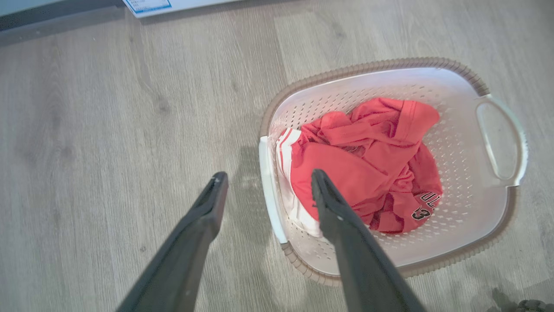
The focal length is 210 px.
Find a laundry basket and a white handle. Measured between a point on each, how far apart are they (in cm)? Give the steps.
Laundry basket: at (431, 80), depth ≈ 27.1 cm
White handle: at (268, 176), depth ≈ 23.2 cm
Difference across the image ≈ 24.2 cm
Depth difference = 27.1 - 23.2 = 3.9 cm
Distance = √(difference across the image² + depth difference²) = √(24.2² + 3.9²) = 24.5 cm
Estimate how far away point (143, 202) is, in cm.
37.2
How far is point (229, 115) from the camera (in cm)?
39.7
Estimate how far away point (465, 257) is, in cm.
23.0
